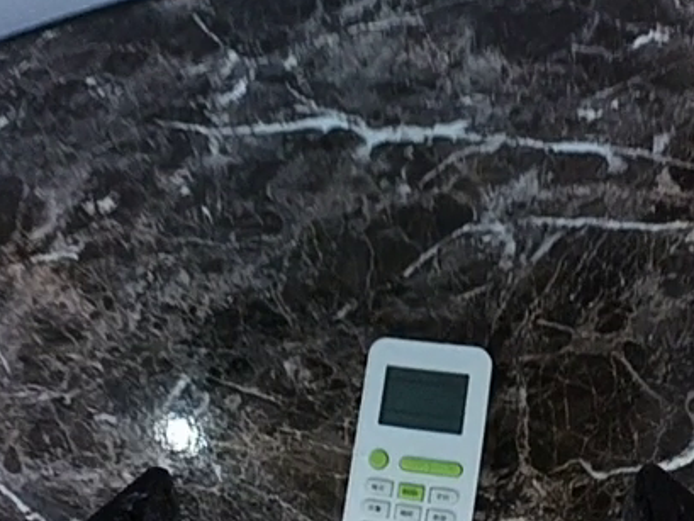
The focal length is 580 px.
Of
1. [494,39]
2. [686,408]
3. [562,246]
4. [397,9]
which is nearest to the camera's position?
[686,408]

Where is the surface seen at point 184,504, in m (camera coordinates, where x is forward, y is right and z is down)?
(0.274, -0.085, 0.125)

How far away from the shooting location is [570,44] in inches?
11.94

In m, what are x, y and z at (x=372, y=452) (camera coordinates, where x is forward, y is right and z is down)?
(0.256, 0.011, 0.088)

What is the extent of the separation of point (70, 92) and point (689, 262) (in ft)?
1.39

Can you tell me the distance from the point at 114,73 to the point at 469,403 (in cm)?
32.7

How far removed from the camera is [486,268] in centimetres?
27.5

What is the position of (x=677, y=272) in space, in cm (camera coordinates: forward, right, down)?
(25.0, 15.9, 0.8)

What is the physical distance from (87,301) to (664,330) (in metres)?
0.32

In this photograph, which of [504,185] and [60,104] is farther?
[60,104]

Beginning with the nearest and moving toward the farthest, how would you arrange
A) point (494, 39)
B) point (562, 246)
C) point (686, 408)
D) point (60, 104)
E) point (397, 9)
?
point (686, 408)
point (562, 246)
point (494, 39)
point (397, 9)
point (60, 104)

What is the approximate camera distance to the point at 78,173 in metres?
0.36

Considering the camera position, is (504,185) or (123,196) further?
(123,196)

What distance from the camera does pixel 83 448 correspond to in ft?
0.98

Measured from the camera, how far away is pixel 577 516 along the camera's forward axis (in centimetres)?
22.9

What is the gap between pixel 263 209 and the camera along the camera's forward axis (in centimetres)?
31.6

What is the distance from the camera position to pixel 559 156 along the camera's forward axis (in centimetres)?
28.4

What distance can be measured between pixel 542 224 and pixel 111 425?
0.25 metres

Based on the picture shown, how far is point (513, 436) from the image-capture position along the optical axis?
24.8cm

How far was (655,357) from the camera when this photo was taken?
0.24 metres

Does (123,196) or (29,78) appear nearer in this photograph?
(123,196)

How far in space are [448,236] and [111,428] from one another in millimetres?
210

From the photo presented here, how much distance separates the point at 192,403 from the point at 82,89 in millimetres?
250
